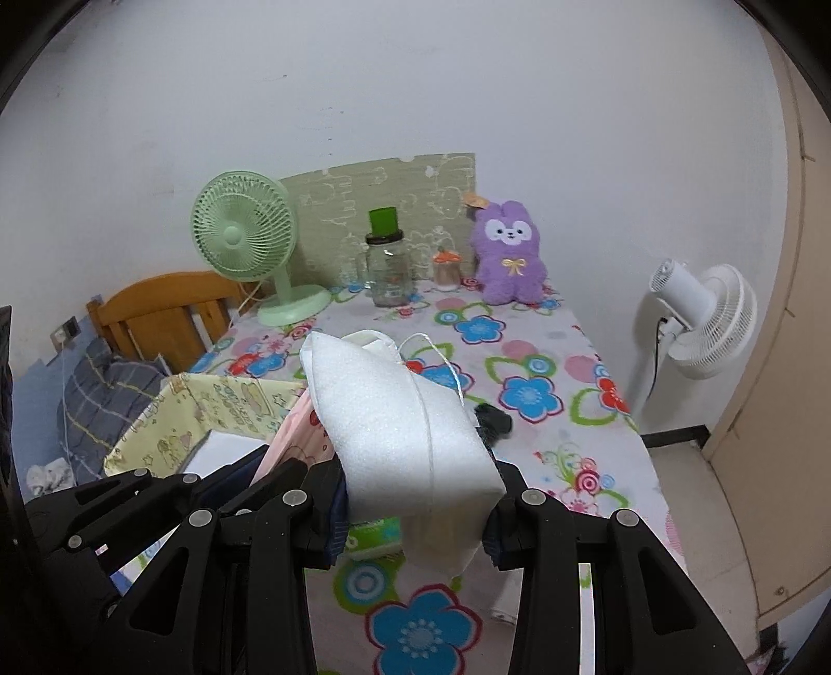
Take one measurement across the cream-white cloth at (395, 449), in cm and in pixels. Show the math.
Real size ≈ 3.9 cm
Edge pixels: (343, 467), (472, 425)
Size in pixels = √((472 - 343)² + (467 - 425)²) = 136 px
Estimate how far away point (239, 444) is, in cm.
33.8
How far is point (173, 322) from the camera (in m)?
0.827
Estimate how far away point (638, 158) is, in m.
0.492
